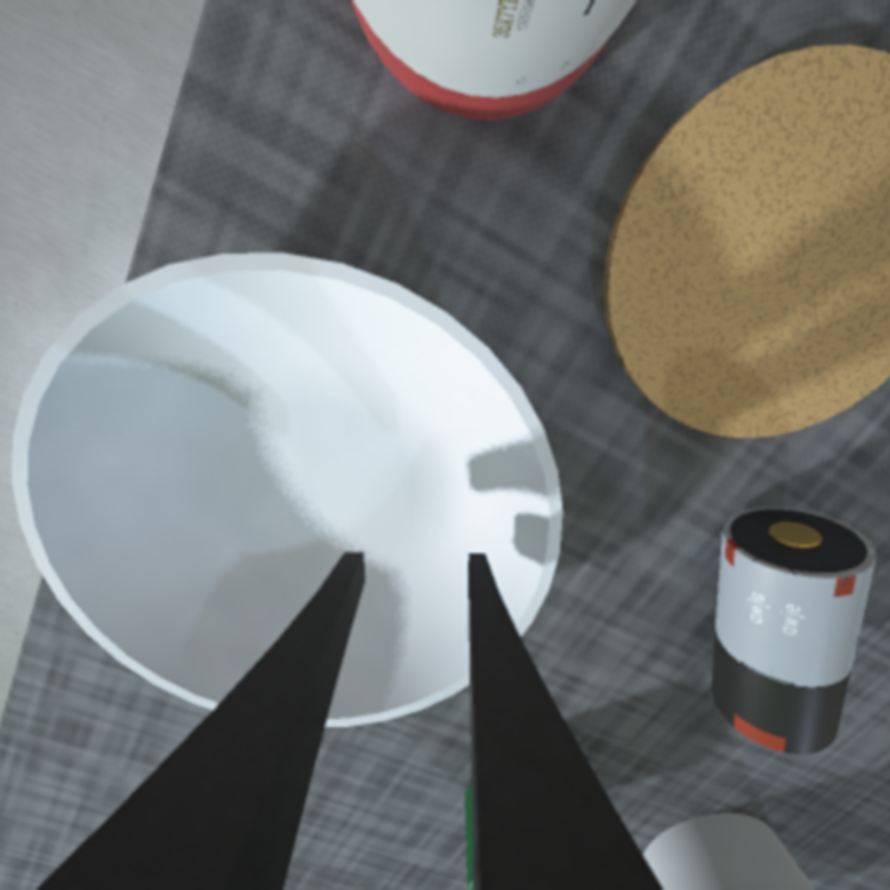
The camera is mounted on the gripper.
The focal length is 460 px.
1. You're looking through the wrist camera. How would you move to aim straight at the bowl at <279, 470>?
3.8 cm left; 1.8 cm up
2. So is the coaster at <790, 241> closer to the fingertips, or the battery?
the battery
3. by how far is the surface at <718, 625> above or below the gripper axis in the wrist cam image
3.1 cm down
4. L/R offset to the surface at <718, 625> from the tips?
8.8 cm right
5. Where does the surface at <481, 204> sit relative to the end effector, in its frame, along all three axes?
1.6 cm right; 8.2 cm up; 2.3 cm forward
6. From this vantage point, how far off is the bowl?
12.5 cm
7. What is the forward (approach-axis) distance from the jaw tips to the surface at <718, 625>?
1.3 cm
